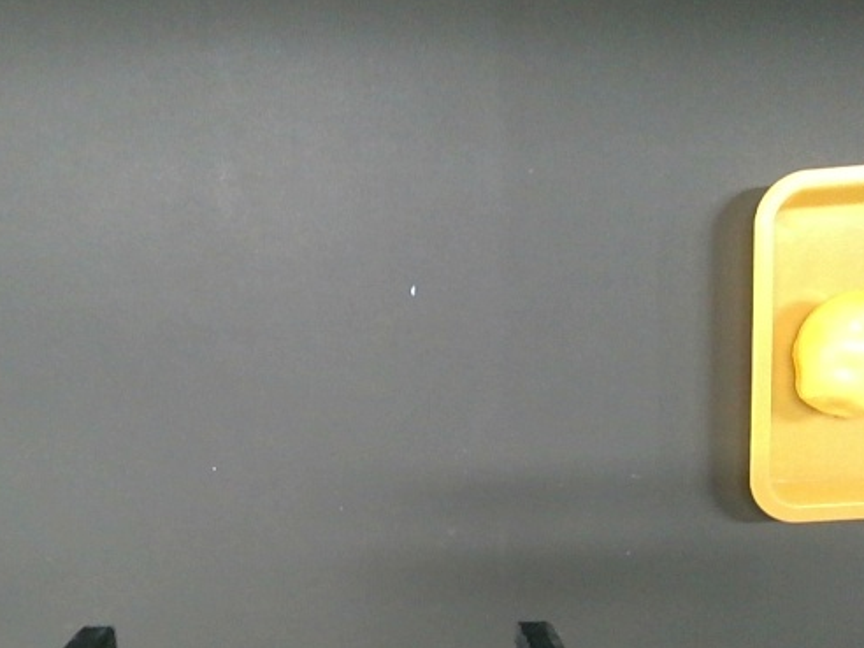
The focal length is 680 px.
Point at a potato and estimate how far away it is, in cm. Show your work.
Location: (849, 352)
Opposite edges: (848, 290), (848, 417)
Size in the image = 417 - 290 = 127 px
Actual size ≈ 9.2 cm
Depth = focal length * actual size / size in the image = 680 * 9.2 / 127 = 49.3 cm
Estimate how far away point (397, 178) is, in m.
0.52
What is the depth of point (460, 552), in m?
0.57
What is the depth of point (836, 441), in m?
0.54
